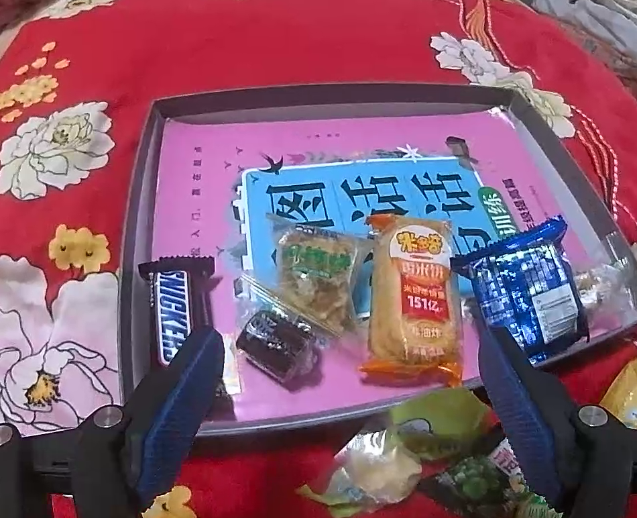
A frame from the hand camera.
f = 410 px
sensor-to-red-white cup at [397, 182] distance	red-white cup not visible
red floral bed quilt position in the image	[297, 25]
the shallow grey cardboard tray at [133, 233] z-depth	0.21m
